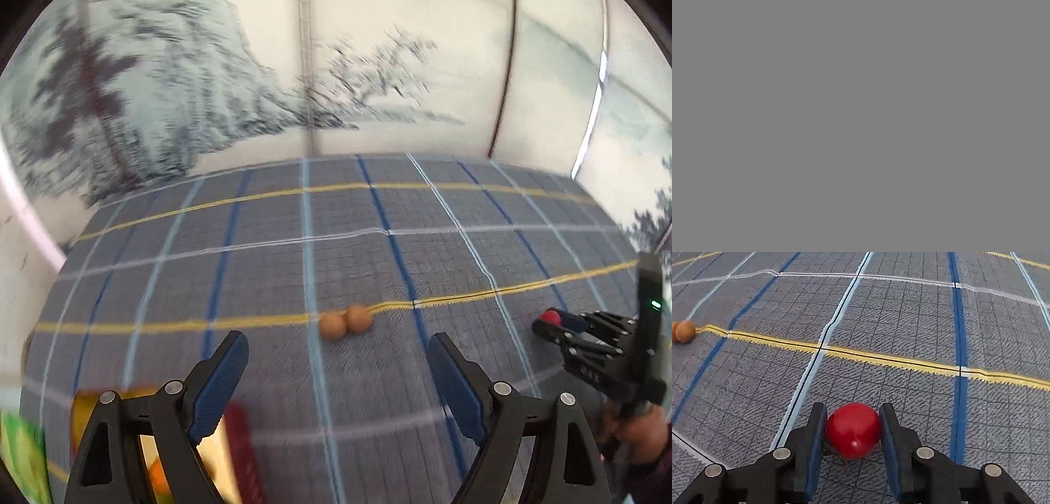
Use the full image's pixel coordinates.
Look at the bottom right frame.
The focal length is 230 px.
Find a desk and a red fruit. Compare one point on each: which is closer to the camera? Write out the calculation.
Desk: pixel (928, 321), depth ≈ 18.2 cm
Red fruit: pixel (852, 429), depth ≈ 10.5 cm
Compare the depths: 10.5 < 18.2
Closer: red fruit
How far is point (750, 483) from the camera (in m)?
0.061
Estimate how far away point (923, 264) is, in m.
0.244
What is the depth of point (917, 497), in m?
0.064
